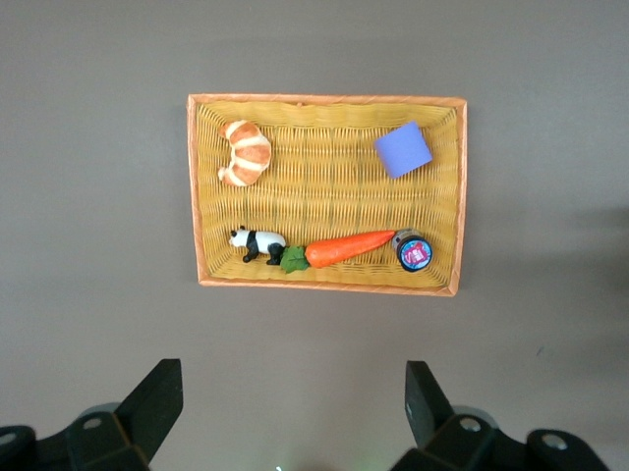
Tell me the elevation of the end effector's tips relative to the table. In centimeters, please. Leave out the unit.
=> 47.1
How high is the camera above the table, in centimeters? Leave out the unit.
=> 62.1
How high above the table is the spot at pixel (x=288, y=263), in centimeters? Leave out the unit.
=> 4.2
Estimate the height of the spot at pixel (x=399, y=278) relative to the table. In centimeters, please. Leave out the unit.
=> 4.0
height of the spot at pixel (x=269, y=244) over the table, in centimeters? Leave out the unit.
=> 3.4
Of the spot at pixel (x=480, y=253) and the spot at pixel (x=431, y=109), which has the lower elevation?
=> spot at pixel (x=480, y=253)
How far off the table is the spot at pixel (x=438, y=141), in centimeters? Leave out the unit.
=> 2.5
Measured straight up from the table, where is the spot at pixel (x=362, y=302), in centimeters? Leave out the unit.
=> 0.0
